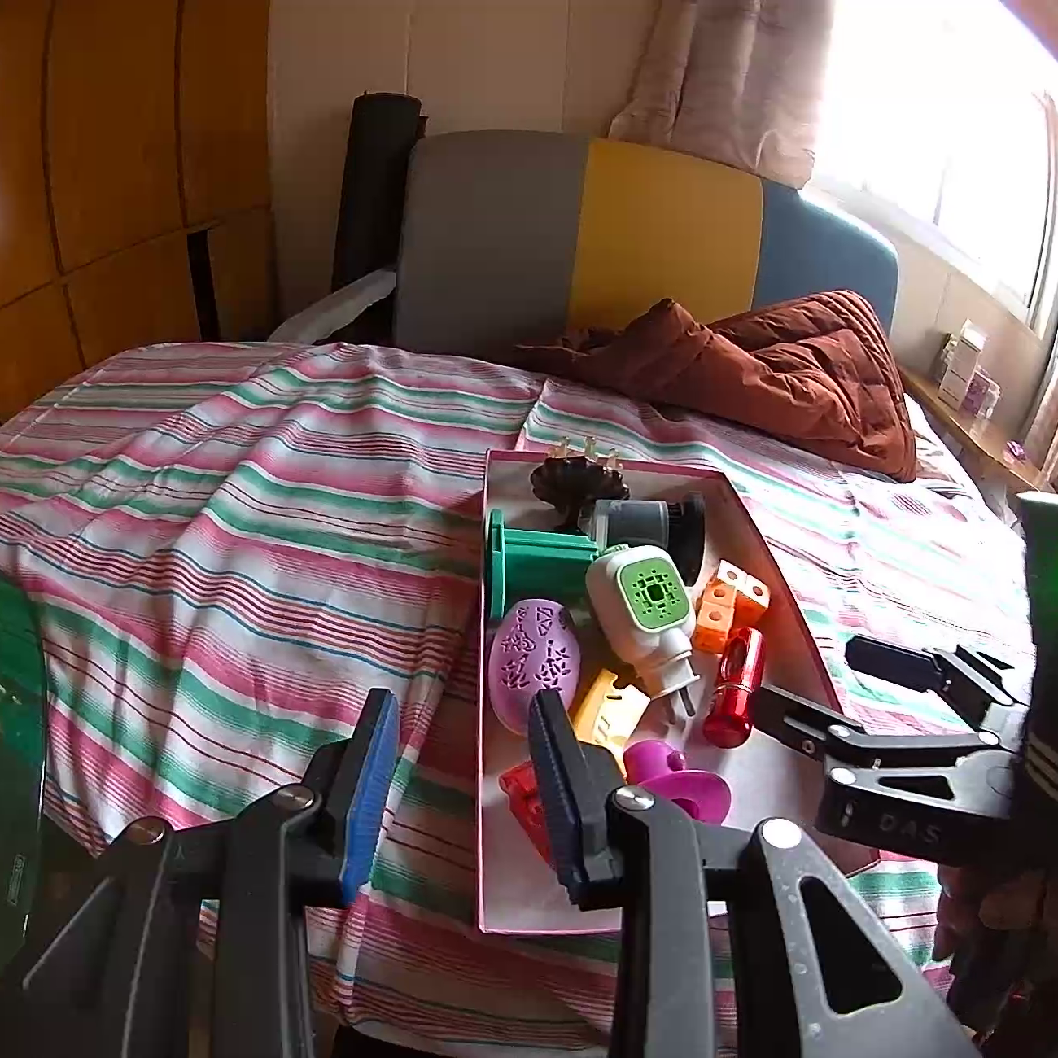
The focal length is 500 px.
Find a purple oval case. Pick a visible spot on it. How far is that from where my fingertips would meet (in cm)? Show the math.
Where the fingertips would meet: pixel (462, 697), depth ≈ 13.1 cm
Purple oval case: pixel (535, 655), depth ≈ 22.5 cm
Forward = object depth - fingertip depth = 22.5 - 13.1 = 9.4 cm
Right of the fingertips ≈ 3.3 cm
Down from the fingertips ≈ 0.6 cm
Straight-line distance = √(forward² + right² + down²) = √(9.4² + 3.3² + 0.6²) = 10.0 cm
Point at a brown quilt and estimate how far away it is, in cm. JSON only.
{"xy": [806, 373], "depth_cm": 48.9}
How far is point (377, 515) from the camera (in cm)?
34.4
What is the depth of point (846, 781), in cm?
10.1
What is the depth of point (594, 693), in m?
0.216
